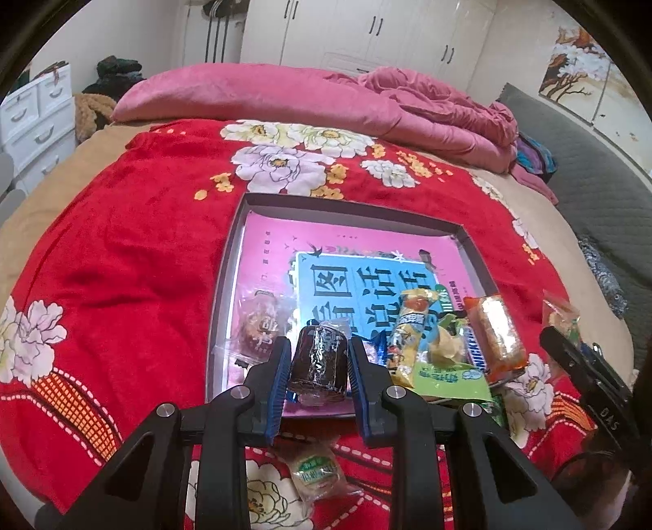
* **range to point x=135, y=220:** 0.234 metres.
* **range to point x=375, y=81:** 0.726 metres.
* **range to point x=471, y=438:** 0.052 metres.
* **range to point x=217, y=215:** 0.270 metres.
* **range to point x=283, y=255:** 0.257 metres.
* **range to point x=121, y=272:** 0.197 metres.
